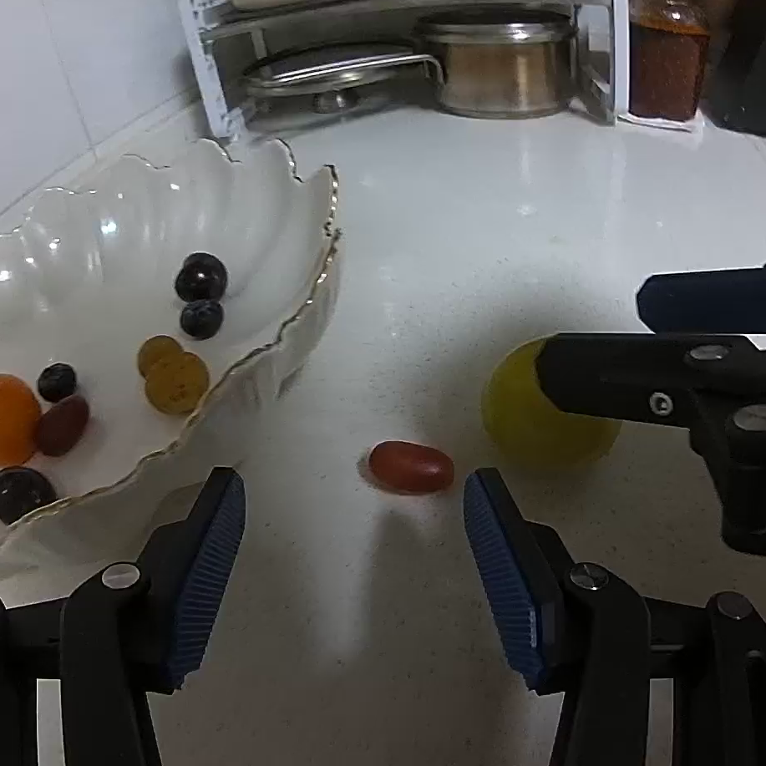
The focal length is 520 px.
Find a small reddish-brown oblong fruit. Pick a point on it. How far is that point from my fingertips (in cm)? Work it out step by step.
Where the fingertips would meet: at (352, 480), depth ≈ 13.1 cm
Small reddish-brown oblong fruit: at (403, 467), depth ≈ 17.1 cm
Ahead = object depth − fingertip depth = 17.1 − 13.1 = 4.0 cm
Right of the fingertips ≈ 1.7 cm
Down from the fingertips ≈ 0.6 cm
Straight-line distance = √(ahead² + right² + down²) = √(4.0² + 1.7² + 0.6²) = 4.4 cm
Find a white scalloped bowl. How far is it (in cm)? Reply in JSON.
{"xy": [78, 286], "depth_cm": 29.7}
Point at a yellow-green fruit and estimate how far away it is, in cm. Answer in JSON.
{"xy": [533, 433], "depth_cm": 14.7}
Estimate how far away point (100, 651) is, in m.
0.057
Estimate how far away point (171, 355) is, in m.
0.210
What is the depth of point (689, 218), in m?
0.276
